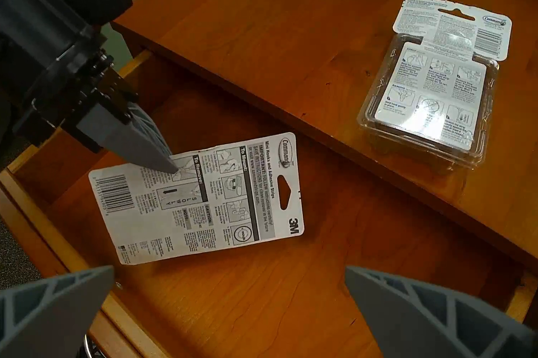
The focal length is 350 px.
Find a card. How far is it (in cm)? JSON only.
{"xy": [198, 203], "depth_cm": 29.3}
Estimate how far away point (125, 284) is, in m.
0.344
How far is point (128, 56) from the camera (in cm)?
90.3
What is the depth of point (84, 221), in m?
0.389
